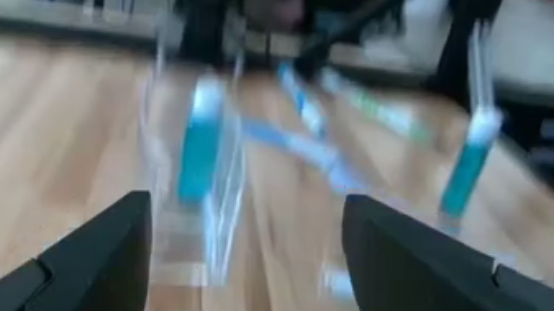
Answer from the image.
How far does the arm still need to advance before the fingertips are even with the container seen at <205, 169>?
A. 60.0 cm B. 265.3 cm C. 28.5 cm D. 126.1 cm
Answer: C
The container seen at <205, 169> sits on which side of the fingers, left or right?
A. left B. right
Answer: A
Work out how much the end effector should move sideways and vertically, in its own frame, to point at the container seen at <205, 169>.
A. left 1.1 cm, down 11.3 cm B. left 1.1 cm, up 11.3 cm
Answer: A
